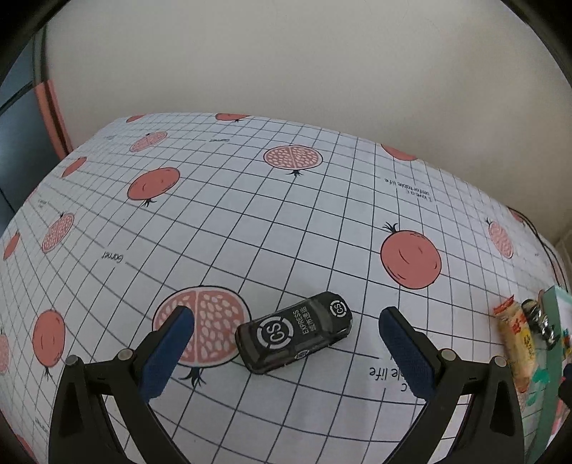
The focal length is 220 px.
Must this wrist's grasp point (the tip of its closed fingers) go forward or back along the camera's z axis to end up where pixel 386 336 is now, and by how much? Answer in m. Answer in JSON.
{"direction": "back", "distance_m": 0.034}

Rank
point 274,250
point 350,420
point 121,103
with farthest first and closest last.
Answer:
point 121,103 > point 274,250 > point 350,420

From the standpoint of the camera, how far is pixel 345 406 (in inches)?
4.21

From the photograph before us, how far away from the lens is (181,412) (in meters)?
0.10

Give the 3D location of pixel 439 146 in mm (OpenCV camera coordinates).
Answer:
(301, -194, 320)

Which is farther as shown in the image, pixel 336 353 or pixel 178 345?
pixel 336 353

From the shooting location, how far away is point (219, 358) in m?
0.12

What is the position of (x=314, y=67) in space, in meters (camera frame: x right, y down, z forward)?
(0.052, -0.320, 0.296)

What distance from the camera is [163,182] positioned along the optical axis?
224 mm

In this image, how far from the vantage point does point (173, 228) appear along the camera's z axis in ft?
0.60

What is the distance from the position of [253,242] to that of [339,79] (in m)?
0.34

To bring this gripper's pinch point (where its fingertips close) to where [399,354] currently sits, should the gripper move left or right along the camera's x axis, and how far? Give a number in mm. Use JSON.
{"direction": "right", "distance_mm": 52}

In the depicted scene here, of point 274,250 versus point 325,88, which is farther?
point 325,88

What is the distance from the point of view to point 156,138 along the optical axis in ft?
0.98

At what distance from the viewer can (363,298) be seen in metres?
0.15

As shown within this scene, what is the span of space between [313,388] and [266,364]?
1.53 inches

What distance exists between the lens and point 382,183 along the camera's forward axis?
9.38 inches

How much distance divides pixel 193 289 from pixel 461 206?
334 mm

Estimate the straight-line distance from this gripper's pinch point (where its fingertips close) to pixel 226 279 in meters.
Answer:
0.05

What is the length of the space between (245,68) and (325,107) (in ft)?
0.58

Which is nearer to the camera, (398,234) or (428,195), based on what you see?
(398,234)

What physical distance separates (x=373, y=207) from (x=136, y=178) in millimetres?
288

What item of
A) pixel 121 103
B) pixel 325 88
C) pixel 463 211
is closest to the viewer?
pixel 463 211

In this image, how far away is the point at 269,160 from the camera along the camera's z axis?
25.1cm

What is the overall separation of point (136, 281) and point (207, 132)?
0.834ft

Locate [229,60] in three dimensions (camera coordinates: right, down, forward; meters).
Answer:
(-0.112, -0.372, 0.314)

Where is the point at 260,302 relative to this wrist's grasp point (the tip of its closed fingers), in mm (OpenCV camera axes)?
(-17, 4, 18)
